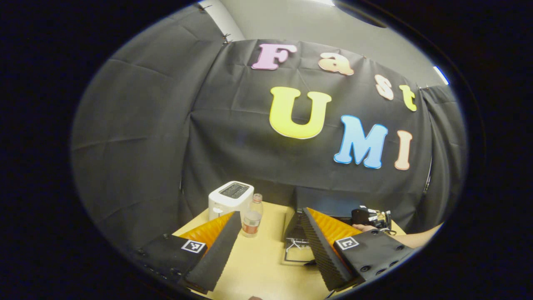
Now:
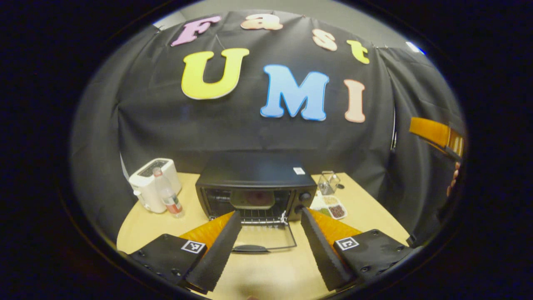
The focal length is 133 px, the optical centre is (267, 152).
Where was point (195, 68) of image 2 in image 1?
[284, 105]
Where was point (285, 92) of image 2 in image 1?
[355, 142]
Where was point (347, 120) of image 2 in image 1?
[396, 168]
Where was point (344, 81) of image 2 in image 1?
[398, 131]
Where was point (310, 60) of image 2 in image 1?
[373, 110]
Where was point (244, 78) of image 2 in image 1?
[326, 125]
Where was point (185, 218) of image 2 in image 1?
[257, 238]
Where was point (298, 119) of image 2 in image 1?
[360, 166]
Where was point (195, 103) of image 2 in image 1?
[280, 138]
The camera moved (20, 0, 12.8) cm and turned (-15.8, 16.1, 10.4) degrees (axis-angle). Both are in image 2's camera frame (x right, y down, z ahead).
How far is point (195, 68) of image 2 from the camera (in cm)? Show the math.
Match in image 1: (284, 105)
Lens distortion: too large to triangulate
Depth ≈ 47.7 cm
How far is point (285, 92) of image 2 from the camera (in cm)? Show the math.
Match in image 1: (355, 142)
Lens distortion: too large to triangulate
Depth ≈ 58.5 cm
